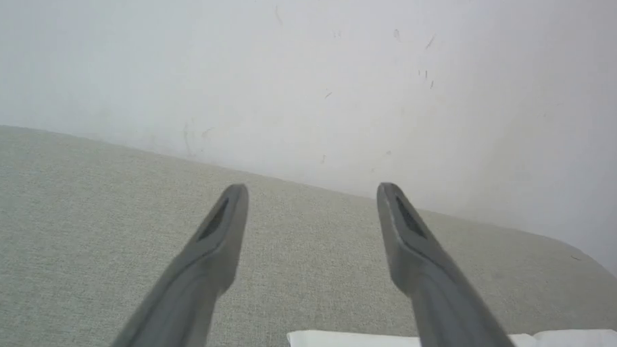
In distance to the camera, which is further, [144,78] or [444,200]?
[444,200]

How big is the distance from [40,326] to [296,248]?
218mm

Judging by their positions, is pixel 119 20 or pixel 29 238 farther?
pixel 119 20

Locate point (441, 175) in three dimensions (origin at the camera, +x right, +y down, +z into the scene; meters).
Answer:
(0.281, 0.005, 0.694)

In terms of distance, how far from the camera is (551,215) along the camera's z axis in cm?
76.3

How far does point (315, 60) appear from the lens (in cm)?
56.6

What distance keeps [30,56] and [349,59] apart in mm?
540

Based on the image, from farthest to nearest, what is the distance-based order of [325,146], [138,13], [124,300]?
[325,146], [138,13], [124,300]

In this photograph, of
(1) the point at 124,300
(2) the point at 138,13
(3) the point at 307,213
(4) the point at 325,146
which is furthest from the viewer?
(4) the point at 325,146

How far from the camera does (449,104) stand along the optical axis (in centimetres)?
61.4

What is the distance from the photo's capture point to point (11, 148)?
1.363 feet

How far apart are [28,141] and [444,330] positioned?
0.549 m

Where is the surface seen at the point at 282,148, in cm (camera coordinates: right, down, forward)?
(-4.9, -5.0, 65.2)

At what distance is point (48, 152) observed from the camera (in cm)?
42.5

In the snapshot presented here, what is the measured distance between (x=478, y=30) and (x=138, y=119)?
62.8cm

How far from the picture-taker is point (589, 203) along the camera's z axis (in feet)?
2.461

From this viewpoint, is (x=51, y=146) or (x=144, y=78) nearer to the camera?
(x=51, y=146)

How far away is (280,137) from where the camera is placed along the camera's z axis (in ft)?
2.099

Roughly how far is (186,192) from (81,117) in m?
0.349

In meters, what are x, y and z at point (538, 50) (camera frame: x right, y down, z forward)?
(0.419, -0.224, 0.563)

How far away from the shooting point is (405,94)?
0.602 metres

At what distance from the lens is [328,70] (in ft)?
1.889

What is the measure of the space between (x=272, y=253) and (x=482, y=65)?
503mm
